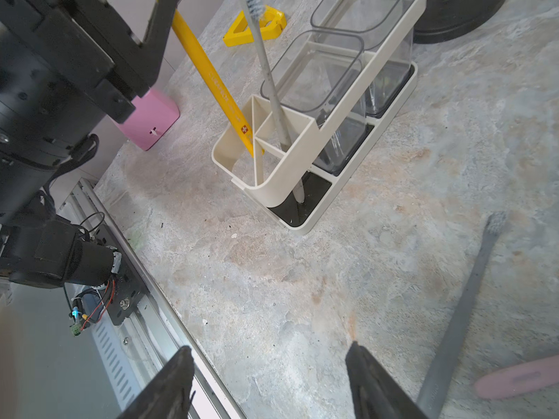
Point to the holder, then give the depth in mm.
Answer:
(308, 156), 206 mm

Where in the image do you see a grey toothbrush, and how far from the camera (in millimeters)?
(272, 90), 200 millimeters

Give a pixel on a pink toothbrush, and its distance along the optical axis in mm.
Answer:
[544, 370], 170 mm

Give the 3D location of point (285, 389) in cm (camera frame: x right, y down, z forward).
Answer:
(0.6, 17.3, 23.3)

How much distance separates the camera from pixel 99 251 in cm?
37.3

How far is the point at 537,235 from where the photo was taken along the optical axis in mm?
202

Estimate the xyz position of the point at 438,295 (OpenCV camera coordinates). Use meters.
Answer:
(0.142, 0.073, 0.213)

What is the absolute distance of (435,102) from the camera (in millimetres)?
280

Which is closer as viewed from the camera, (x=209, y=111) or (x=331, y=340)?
(x=331, y=340)

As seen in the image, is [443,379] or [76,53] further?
[443,379]

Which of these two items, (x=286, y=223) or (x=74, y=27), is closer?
(x=74, y=27)

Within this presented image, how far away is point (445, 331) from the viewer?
201 millimetres

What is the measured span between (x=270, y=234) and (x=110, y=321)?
30.5cm

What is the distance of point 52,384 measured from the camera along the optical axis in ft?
1.219

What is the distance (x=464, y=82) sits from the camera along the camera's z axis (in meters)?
0.276

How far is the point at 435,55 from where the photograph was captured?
303mm

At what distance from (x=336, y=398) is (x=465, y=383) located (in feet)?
0.346

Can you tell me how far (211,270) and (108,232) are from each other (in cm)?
27.3

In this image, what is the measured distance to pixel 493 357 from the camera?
0.185m

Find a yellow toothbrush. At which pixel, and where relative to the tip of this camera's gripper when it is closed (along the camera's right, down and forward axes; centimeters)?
(214,83), offset (-5.2, -15.2, 10.6)

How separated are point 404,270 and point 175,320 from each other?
29.6cm
